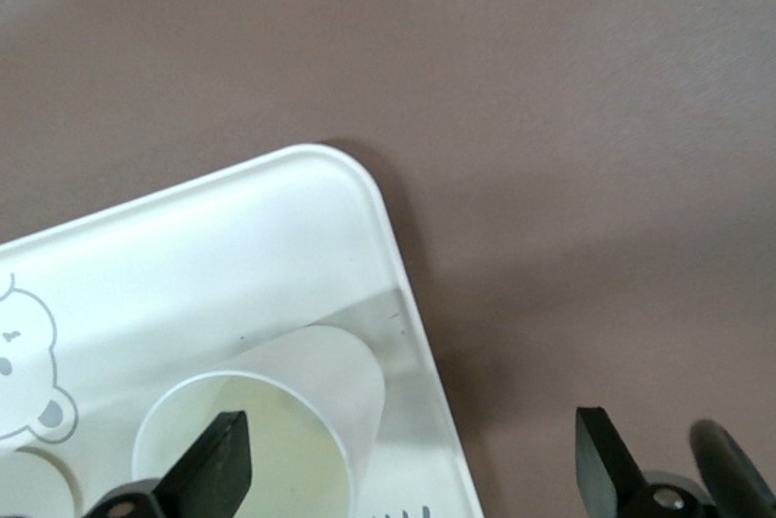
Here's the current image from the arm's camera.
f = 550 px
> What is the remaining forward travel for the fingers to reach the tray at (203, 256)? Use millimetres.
98
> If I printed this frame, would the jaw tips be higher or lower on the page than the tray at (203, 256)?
lower
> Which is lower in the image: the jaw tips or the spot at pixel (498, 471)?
the spot at pixel (498, 471)
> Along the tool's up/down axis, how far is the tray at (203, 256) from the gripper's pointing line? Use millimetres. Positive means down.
-30
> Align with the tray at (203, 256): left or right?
left
